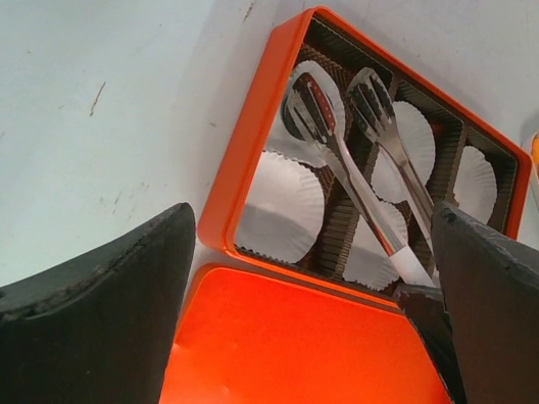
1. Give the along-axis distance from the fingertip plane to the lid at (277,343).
about 34 millimeters
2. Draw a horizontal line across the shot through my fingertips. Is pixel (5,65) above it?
yes
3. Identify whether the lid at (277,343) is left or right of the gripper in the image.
left
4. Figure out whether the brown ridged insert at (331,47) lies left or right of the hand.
right
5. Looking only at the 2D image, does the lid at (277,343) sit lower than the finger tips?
yes
